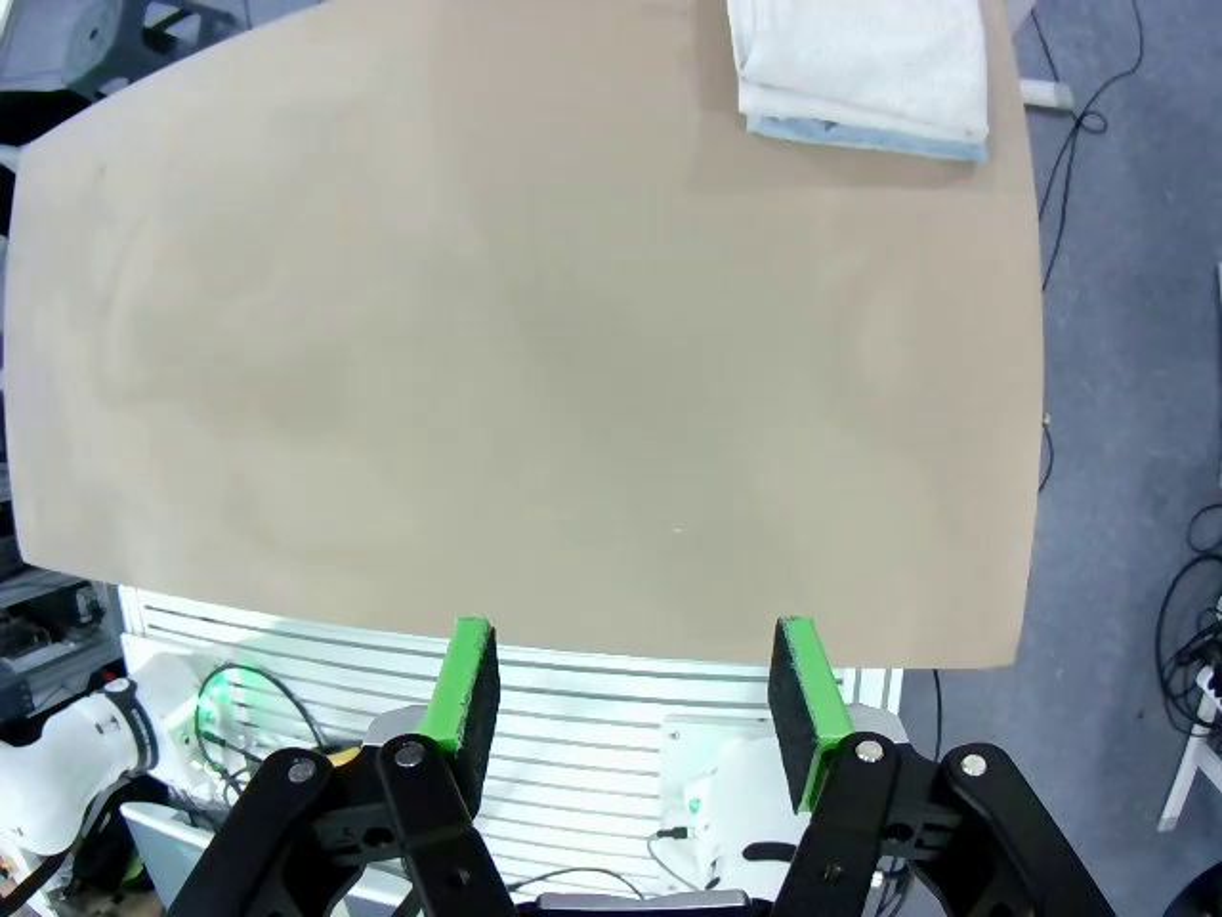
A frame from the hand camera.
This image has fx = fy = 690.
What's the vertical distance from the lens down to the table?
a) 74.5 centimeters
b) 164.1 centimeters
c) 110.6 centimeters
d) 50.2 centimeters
d
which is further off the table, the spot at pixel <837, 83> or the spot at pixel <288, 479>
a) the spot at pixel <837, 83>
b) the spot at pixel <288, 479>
a
